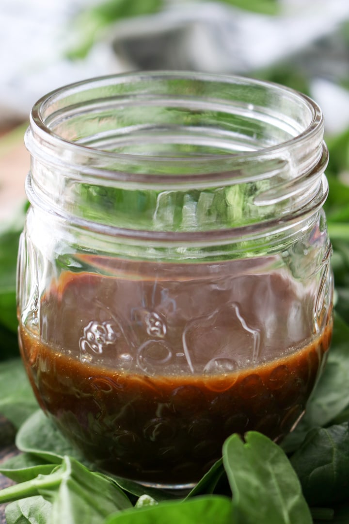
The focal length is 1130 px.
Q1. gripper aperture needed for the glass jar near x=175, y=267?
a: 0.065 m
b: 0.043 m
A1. a

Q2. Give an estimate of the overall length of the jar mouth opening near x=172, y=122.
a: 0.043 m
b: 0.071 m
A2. b

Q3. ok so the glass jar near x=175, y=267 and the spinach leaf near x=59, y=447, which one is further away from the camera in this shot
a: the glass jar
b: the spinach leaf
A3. b

